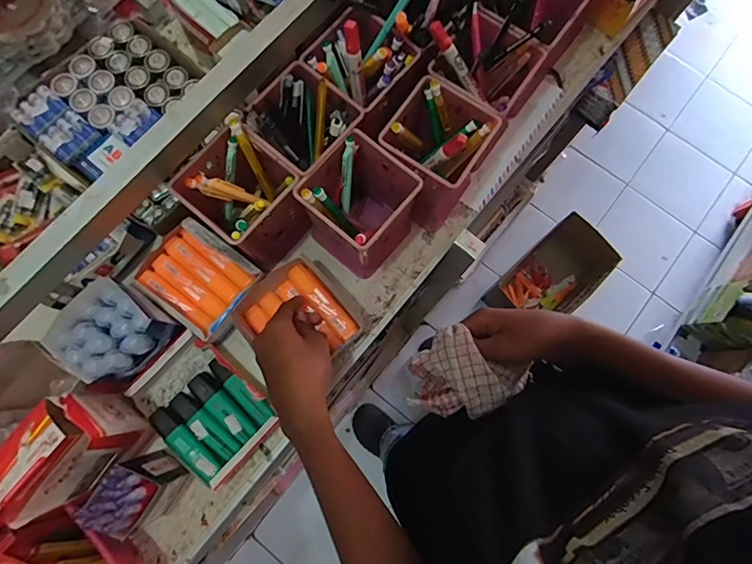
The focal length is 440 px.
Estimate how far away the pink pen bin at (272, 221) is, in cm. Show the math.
Opposite edges: (199, 151), (295, 246)
True size ≈ 15.3 cm
Size in pixels = sqrt((295 - 199)^2 + (246 - 151)^2) = 135 px
Depth = focal length * true size / size in pixels = 440 * 15.3 / 135 = 49.9 cm
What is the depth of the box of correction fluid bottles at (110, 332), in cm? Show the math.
Opposite edges: (139, 292), (69, 371)
True size ≈ 11.7 cm
Size in pixels = sqrt((139 - 69)^2 + (371 - 292)^2) = 106 px
Depth = focal length * true size / size in pixels = 440 * 11.7 / 106 = 48.6 cm
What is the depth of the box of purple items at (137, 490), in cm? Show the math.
Opposite edges: (168, 451), (92, 531)
True size ≈ 11.2 cm
Size in pixels = sqrt((168 - 92)^2 + (531 - 451)^2) = 110 px
Depth = focal length * true size / size in pixels = 440 * 11.2 / 110 = 44.8 cm
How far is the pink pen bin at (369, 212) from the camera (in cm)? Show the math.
Opposite edges: (396, 159), (323, 248)
True size ≈ 13.4 cm
Size in pixels = sqrt((396 - 323)^2 + (248 - 159)^2) = 115 px
Depth = focal length * true size / size in pixels = 440 * 13.4 / 115 = 51.3 cm
